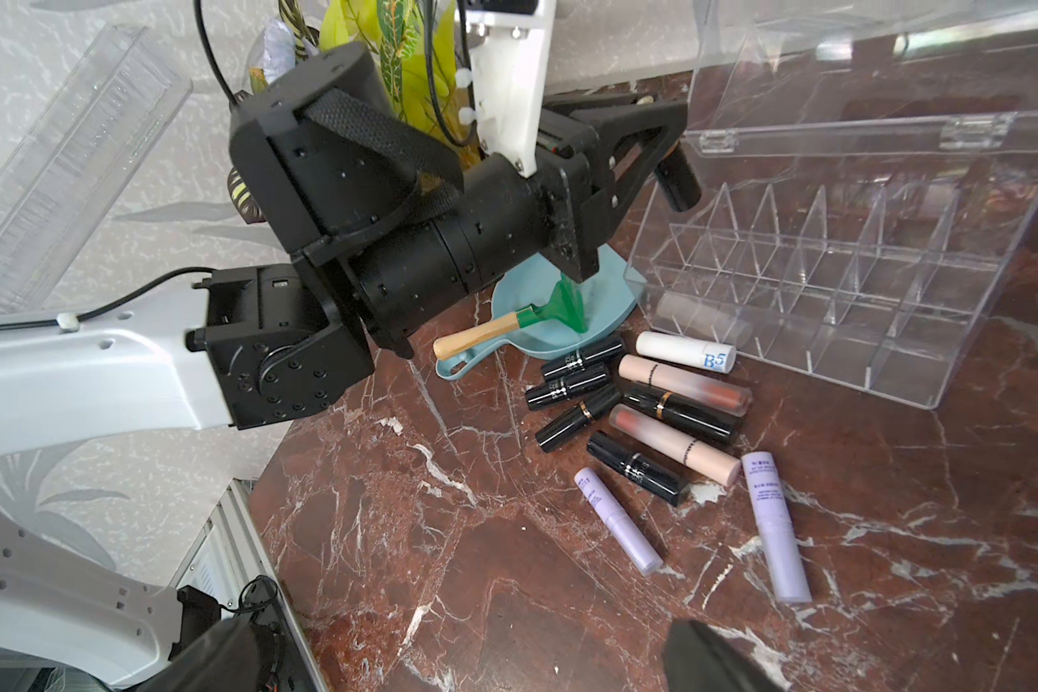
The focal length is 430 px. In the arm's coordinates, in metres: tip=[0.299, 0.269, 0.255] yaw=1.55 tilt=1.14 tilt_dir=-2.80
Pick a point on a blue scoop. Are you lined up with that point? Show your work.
Blue scoop: at (529, 282)
Spot straight below the gripper: (708, 665)
Error right in the image ~ -0.086 m
Error up in the image ~ 0.336 m
Image right, in the arm's axes = (cos(yaw), sin(yaw)) = (cos(1.55), sin(1.55)) = (0.021, 1.000)
Image up, in the arm's axes = (-sin(yaw), cos(yaw)) = (-1.000, 0.021)
Move = error right * image right + error up * image up = -0.086 * (0.021, 1.000) + 0.336 * (-1.000, 0.021) = (-0.338, -0.079) m
New position = tip + move = (0.299, 0.269) + (-0.338, -0.079) = (-0.039, 0.190) m
Distance to move = sqrt((-0.338)**2 + (-0.079)**2) = 0.347 m
Lined up (within 0.02 m)? 0.347 >= 0.02, so no
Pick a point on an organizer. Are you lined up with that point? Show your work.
Organizer: at (885, 124)
Spot straight below the gripper: (708, 665)
Error right in the image ~ 0.166 m
Error up in the image ~ 0.227 m
Image right, in the arm's axes = (cos(yaw), sin(yaw)) = (cos(1.55), sin(1.55)) = (0.021, 1.000)
Image up, in the arm's axes = (-sin(yaw), cos(yaw)) = (-1.000, 0.021)
Move = error right * image right + error up * image up = 0.166 * (0.021, 1.000) + 0.227 * (-1.000, 0.021) = (-0.224, 0.171) m
New position = tip + move = (0.299, 0.269) + (-0.224, 0.171) = (0.075, 0.440) m
Distance to move = sqrt((-0.224)**2 + 0.171**2) = 0.282 m
Lined up (within 0.02 m)? 0.282 >= 0.02, so no
